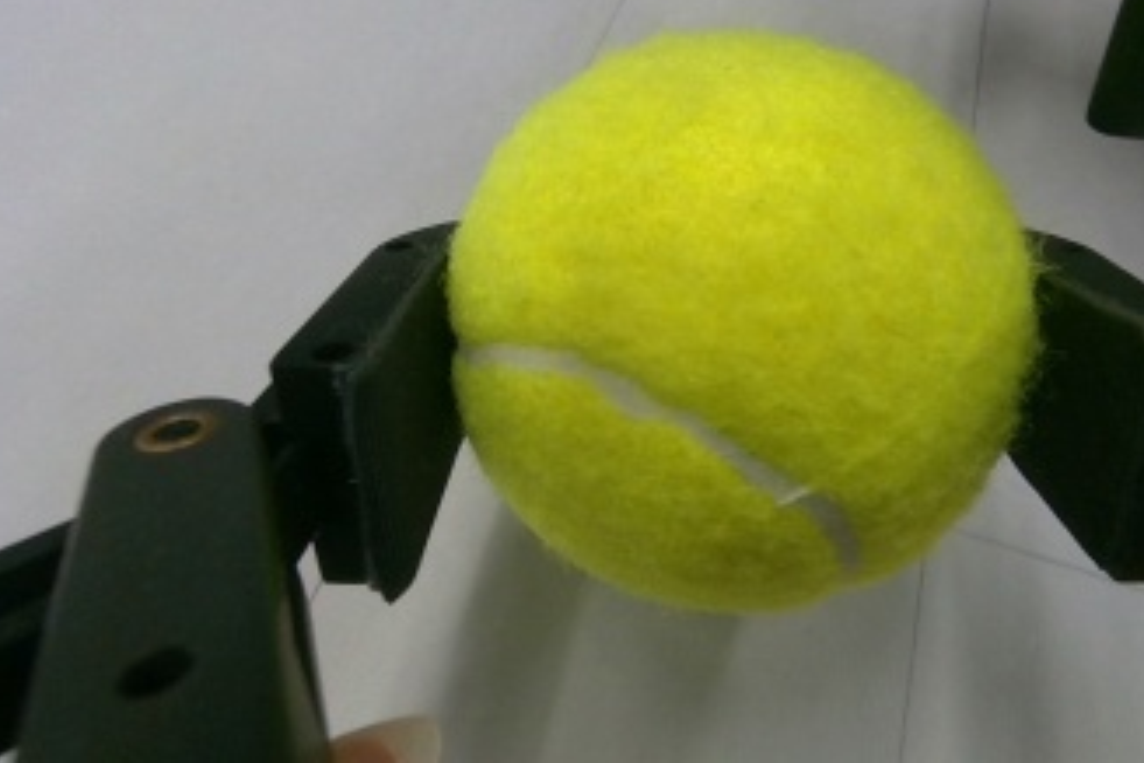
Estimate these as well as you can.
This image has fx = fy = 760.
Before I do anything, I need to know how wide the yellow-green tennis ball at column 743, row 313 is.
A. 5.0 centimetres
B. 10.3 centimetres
A. 5.0 centimetres
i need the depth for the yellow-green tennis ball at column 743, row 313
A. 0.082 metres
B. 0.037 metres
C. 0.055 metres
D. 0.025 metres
C. 0.055 metres
